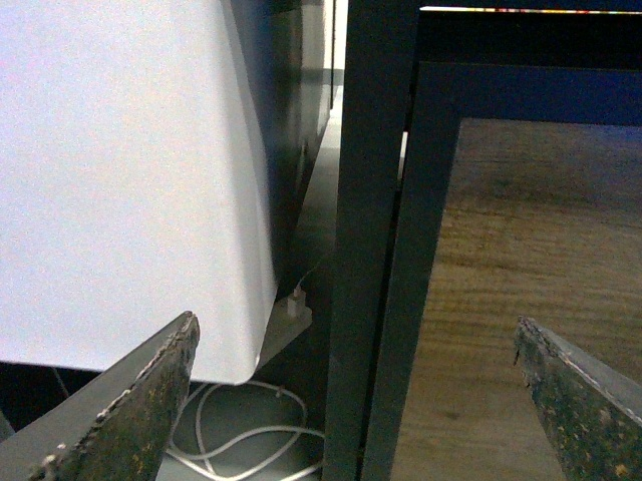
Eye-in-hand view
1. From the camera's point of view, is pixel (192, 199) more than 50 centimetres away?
No.
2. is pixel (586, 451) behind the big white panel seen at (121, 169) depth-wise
No.
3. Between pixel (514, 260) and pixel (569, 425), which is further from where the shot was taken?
Pixel (514, 260).
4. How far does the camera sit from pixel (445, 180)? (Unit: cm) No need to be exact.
24 centimetres.
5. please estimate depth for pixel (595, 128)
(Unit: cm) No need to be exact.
23 centimetres.
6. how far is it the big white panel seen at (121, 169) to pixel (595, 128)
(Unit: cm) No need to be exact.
28 centimetres.
